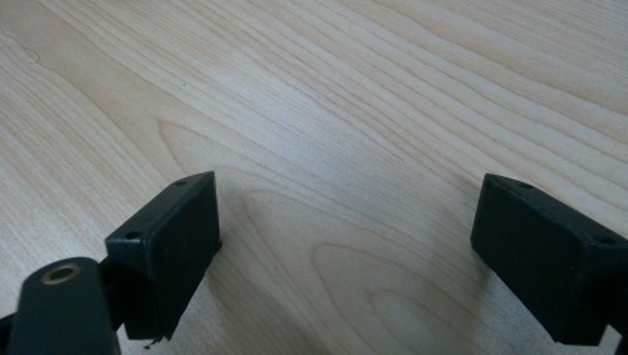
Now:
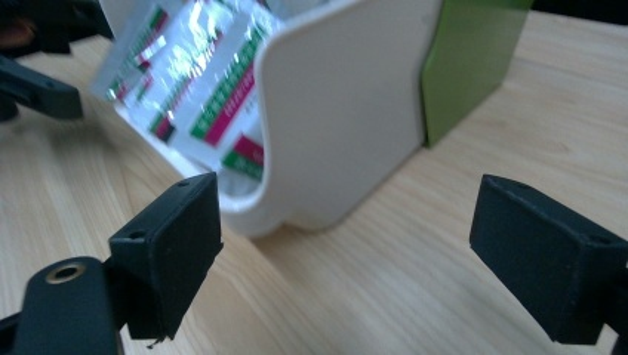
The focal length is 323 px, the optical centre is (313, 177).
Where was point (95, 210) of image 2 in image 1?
out of view
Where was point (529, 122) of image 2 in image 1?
out of view
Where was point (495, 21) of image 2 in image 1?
out of view
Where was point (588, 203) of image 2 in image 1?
out of view
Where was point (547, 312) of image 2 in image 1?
on the gripper
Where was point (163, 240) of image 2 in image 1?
on the gripper
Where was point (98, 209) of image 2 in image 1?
out of view
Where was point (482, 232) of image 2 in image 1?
on the gripper
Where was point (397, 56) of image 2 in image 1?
out of view
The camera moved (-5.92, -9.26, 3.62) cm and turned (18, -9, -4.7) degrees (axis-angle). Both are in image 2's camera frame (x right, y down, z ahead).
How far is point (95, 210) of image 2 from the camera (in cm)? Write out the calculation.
In image 1: out of view, so can't triangulate
Estimated depth ≈ 20.4 cm
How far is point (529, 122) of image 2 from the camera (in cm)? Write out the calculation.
In image 1: out of view, so can't triangulate
Estimated depth ≈ 23.4 cm
